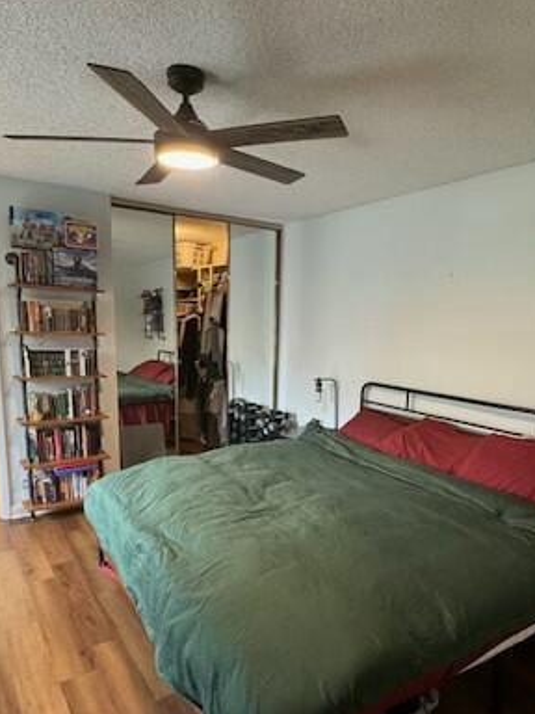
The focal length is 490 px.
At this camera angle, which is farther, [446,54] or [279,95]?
[279,95]

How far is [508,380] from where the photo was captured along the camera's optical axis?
2977 mm

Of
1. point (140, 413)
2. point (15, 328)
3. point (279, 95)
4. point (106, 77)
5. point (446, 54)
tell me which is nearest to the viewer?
point (106, 77)

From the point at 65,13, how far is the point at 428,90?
1.33 meters

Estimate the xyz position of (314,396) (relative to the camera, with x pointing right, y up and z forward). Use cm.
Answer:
(46, -40, 460)

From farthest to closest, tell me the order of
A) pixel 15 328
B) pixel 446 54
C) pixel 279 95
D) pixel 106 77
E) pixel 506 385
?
pixel 15 328 > pixel 506 385 > pixel 279 95 > pixel 446 54 > pixel 106 77

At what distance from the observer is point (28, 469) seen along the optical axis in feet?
11.6

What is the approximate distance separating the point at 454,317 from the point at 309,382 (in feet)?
5.54

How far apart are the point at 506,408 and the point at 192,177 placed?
2.49 m

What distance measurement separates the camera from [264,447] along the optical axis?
3.17 metres

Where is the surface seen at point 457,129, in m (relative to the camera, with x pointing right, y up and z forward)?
(0.93, 1.08, 2.45)

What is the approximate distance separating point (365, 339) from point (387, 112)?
200 centimetres

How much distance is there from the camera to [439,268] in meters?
3.42

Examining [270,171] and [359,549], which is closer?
[359,549]

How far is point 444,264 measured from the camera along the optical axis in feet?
11.1

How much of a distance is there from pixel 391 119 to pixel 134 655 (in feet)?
8.87

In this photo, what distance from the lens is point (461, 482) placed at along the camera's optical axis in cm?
247

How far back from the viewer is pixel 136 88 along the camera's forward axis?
1.61 meters

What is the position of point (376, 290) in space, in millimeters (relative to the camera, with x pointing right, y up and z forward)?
(871, 496, 3925)

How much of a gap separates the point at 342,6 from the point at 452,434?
7.40 ft

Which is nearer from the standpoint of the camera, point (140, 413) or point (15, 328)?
point (15, 328)

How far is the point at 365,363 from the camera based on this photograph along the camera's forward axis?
13.2 feet

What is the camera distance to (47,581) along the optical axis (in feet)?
8.97
